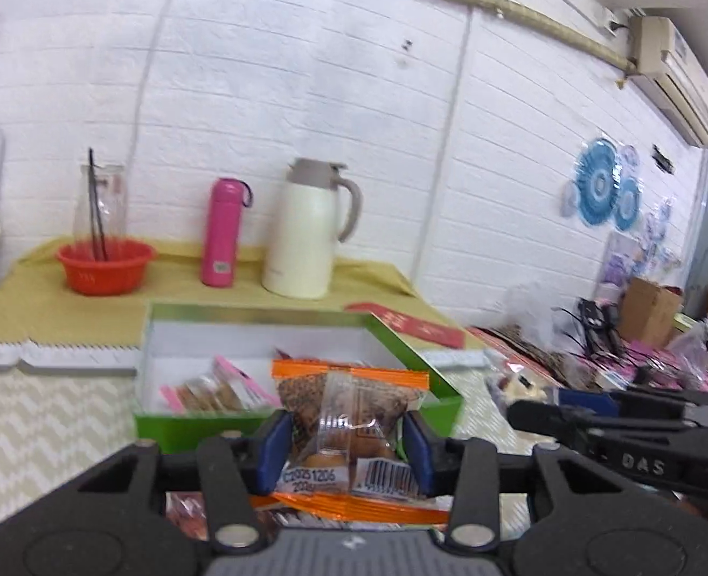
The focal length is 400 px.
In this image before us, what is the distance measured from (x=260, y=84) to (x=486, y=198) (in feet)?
2.072

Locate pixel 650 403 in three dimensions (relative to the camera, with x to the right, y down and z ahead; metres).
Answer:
(0.186, 0.068, 0.194)

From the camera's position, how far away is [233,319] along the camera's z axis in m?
0.456

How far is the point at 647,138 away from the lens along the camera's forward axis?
1239mm

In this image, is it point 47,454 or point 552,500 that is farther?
point 47,454

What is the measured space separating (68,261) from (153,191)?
240mm

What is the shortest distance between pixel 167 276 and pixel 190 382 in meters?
0.424

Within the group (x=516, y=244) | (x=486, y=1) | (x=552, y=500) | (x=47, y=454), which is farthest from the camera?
(x=516, y=244)

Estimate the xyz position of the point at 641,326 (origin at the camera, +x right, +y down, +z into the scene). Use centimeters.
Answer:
(112.5, 12.7, 127.5)

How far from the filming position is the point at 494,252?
3.531 ft

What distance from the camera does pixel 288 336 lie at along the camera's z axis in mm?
490

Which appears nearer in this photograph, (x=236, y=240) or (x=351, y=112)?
(x=236, y=240)

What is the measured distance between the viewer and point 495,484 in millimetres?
73

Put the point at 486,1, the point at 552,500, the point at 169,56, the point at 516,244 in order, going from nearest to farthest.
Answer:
the point at 552,500, the point at 169,56, the point at 486,1, the point at 516,244

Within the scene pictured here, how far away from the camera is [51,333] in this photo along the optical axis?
16.29 inches

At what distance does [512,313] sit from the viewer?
1.159 m

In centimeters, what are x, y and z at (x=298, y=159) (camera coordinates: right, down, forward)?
(-10.4, -24.3, 72.5)

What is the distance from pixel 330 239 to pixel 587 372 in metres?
0.708

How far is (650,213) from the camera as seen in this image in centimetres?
138.8

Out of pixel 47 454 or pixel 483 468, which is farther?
pixel 47 454

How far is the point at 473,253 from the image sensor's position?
1.050 m

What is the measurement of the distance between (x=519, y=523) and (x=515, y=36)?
111.7 centimetres

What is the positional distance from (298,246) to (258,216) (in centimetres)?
13.4
